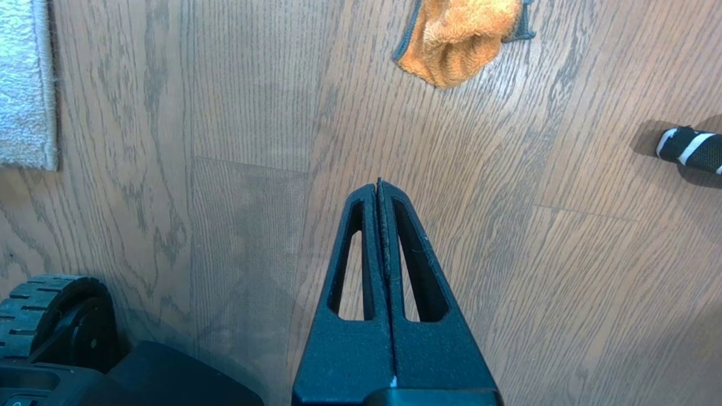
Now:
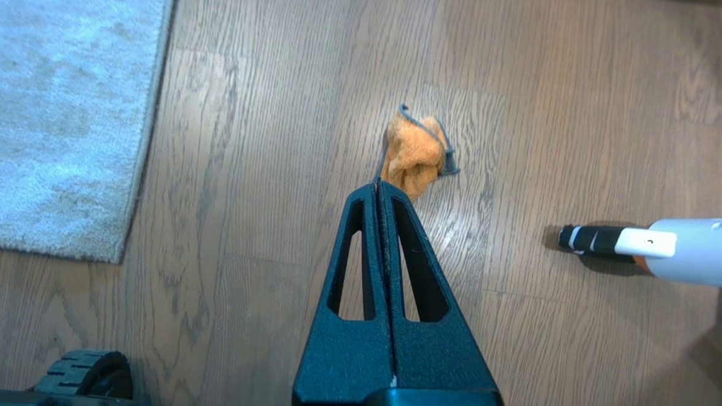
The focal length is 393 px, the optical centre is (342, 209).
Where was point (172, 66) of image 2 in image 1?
out of view
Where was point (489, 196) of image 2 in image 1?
[571, 75]
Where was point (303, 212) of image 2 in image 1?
[295, 98]
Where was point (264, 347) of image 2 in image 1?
[257, 266]
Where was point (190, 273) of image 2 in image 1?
[152, 181]
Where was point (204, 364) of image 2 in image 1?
[190, 282]
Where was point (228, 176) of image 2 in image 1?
[179, 43]
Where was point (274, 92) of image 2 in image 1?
out of view
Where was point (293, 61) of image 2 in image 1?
out of view
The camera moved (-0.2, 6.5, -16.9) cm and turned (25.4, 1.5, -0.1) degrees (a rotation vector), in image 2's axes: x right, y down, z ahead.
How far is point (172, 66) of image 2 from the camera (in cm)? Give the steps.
In image 1: out of view, so can't triangulate
Depth ≈ 59.5 cm
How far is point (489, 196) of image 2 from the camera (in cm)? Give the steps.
In image 1: (571, 75)
Lens distortion: small
Without the rotation = (571, 75) rotated by (-25.4, -1.5, 0.1) degrees = (547, 255)
Disparity in y = 255 - 196 = 59 px
Pixels from centre = 255 - 209 = 46 px
Depth = (focal length × move down - pixels from centre × move ahead) / disparity = (393 × 6.5 - 46 × (-16.9)) / 59 = (2554.5 - (-777.4)) / 59 = 3331.9 / 59 = 56.5 cm
